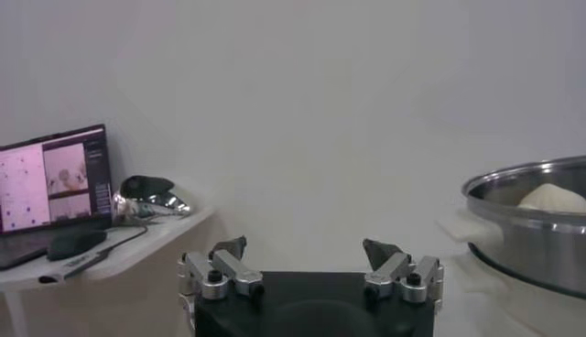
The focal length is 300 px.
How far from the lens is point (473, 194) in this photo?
0.414 meters

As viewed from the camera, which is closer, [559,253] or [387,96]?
[559,253]

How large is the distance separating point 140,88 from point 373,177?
2.044 feet

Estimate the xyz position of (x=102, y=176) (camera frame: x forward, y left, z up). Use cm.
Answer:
(76.8, 49.4, -1.7)

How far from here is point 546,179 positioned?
0.427 meters

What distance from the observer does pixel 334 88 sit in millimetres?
686

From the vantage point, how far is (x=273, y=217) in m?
0.743

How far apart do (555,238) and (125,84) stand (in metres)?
0.885

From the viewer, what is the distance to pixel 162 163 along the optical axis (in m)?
0.778

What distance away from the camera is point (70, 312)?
87.7 cm

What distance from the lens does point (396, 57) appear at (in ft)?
2.151

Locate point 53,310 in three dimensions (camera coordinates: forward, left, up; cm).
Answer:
(88.6, 71.6, -41.9)

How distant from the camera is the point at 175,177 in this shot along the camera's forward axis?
77.6 cm

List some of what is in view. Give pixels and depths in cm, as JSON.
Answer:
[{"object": "laptop", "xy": [49, 179], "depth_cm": 80.2}, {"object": "mouse", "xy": [79, 243], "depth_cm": 52.2}, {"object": "steamer", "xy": [539, 229], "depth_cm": 26.8}]

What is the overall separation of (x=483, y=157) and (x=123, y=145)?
876 mm

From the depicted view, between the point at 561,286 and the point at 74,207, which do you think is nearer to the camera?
the point at 561,286

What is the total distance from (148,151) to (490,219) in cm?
75.5

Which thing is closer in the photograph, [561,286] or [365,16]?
[561,286]
